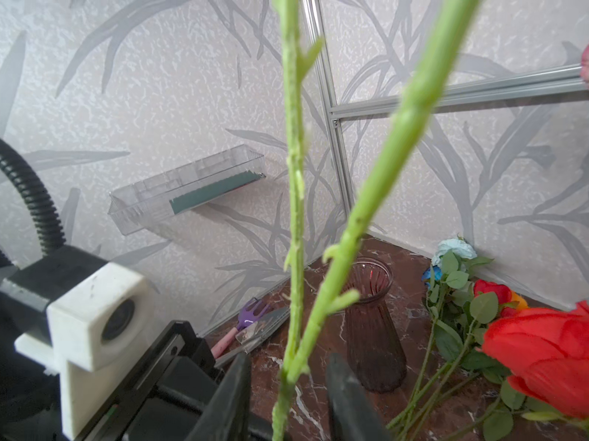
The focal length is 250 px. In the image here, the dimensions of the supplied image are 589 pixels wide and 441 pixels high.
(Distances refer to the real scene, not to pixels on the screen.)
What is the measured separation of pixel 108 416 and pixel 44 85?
0.63 meters

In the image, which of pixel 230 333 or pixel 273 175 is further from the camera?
pixel 273 175

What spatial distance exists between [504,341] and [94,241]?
2.426 ft

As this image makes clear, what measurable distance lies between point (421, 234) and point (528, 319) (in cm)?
62.0

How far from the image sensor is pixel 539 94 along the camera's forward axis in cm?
38.8

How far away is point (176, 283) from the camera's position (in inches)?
27.57

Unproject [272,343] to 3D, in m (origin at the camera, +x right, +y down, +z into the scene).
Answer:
(-0.054, 0.277, 0.592)

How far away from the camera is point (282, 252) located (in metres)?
0.86

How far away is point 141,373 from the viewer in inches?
5.66

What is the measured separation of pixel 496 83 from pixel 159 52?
67.0cm

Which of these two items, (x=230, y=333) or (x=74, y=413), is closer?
(x=74, y=413)

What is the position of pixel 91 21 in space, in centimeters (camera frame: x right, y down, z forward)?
(-40.8, -37.4, 48.7)

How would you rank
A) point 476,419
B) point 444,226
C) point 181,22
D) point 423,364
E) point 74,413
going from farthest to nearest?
1. point 444,226
2. point 181,22
3. point 423,364
4. point 476,419
5. point 74,413

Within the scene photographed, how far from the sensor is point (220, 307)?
788 mm

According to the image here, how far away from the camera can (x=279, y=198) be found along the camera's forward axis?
0.81 metres

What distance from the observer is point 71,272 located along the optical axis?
3.91 inches

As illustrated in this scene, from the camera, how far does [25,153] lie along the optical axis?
0.48 meters
